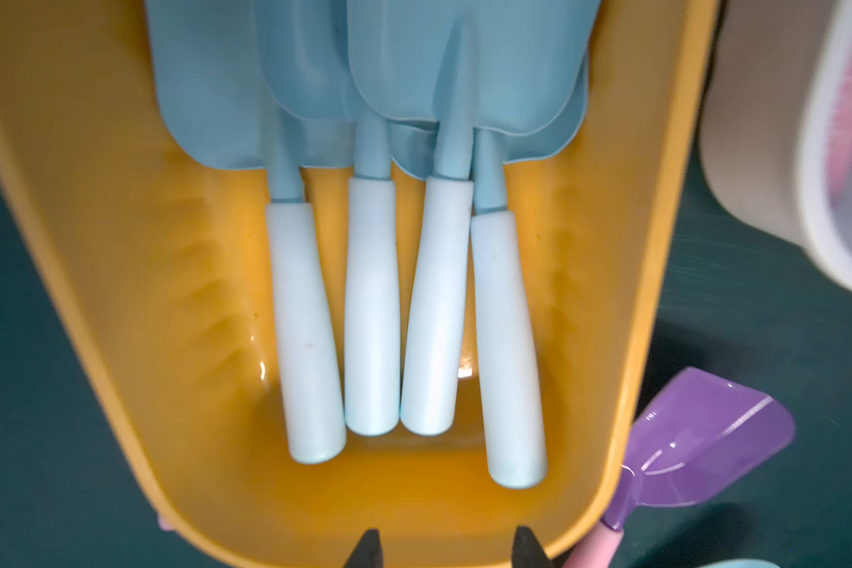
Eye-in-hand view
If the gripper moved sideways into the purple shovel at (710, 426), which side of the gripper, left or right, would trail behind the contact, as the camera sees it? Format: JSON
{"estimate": "left"}
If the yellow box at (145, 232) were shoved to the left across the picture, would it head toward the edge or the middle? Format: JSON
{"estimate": "the edge"}
